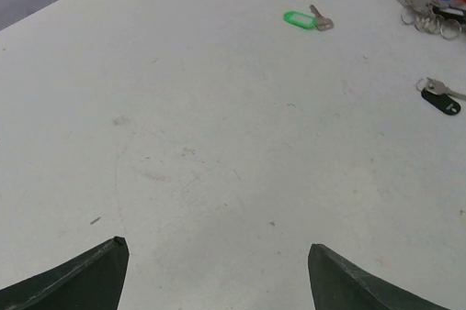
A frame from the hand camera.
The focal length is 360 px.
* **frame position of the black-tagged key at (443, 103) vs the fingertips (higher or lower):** higher
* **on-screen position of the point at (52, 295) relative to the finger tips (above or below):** below
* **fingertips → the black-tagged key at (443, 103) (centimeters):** 39.0
